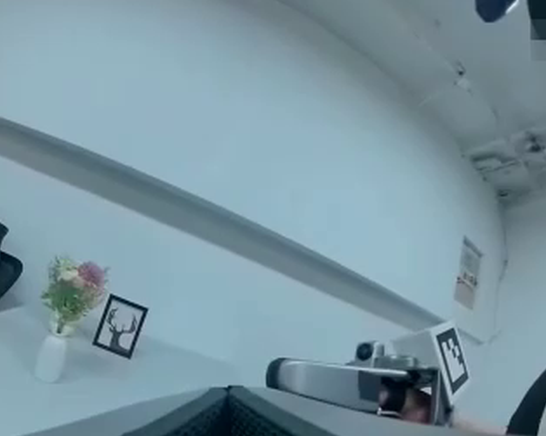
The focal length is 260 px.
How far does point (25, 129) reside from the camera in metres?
0.922

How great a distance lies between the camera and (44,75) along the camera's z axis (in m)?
0.968

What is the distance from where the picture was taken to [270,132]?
140.7 centimetres

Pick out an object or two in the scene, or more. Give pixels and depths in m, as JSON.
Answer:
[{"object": "vase", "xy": [49, 356], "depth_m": 0.394}]

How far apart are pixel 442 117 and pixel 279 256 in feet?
6.418

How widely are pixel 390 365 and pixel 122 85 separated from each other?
1472mm

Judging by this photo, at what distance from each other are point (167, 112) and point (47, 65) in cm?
71.0

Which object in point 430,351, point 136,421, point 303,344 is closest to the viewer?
point 136,421

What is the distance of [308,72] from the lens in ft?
5.342

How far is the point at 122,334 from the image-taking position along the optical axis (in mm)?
758

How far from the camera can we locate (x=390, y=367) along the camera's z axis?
189 millimetres

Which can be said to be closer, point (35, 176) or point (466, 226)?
point (35, 176)

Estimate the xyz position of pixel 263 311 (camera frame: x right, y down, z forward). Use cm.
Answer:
(-4.3, 50.3, 135.1)

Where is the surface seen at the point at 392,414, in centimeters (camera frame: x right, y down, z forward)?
(9.5, 14.0, 15.8)

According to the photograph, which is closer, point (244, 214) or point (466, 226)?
point (244, 214)

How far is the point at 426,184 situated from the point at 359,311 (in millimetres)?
1082

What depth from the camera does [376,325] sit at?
5.462ft

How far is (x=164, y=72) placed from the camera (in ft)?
4.035
